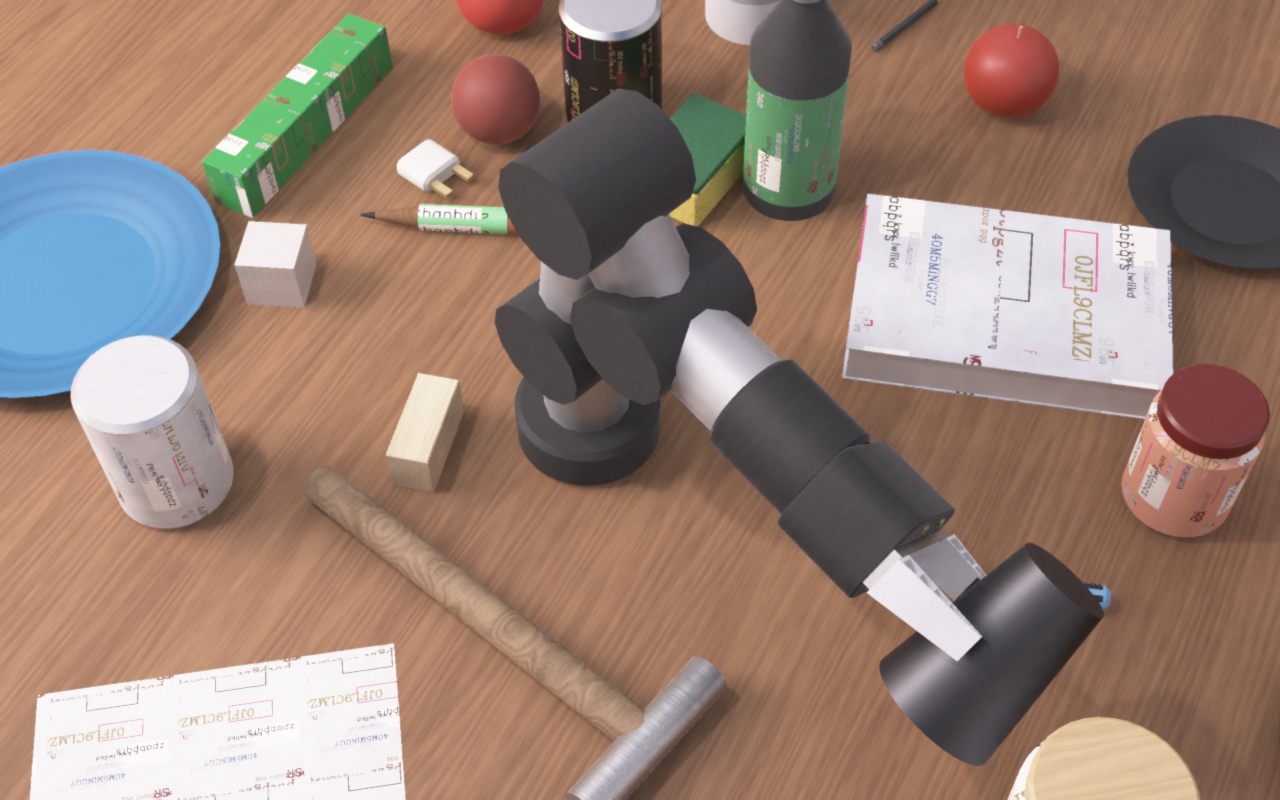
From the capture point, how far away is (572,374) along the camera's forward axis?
0.930 metres

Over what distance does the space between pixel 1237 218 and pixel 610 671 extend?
576mm

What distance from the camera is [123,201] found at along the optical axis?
118.0 cm

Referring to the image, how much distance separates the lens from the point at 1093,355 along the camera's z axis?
105.1cm

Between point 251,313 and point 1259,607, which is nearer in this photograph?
point 1259,607

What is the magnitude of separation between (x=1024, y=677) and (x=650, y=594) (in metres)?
0.259

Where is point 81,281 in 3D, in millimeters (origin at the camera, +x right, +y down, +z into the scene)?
(-396, -84, 1139)

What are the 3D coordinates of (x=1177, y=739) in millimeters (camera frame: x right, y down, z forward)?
(309, 195, 922)

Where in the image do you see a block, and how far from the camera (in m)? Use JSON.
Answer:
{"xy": [425, 432], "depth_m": 1.018}

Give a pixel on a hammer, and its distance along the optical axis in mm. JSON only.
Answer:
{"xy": [533, 647], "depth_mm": 935}

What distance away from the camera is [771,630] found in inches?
38.12

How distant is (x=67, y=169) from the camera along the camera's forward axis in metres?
1.191

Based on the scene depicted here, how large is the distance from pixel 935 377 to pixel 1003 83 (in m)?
0.261

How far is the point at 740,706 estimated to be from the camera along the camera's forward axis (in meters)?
0.938

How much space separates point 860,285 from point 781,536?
193mm

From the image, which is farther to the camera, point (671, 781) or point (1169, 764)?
point (671, 781)

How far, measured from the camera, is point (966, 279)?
109.2 centimetres

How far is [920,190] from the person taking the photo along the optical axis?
118.9cm

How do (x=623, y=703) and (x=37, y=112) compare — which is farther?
(x=37, y=112)
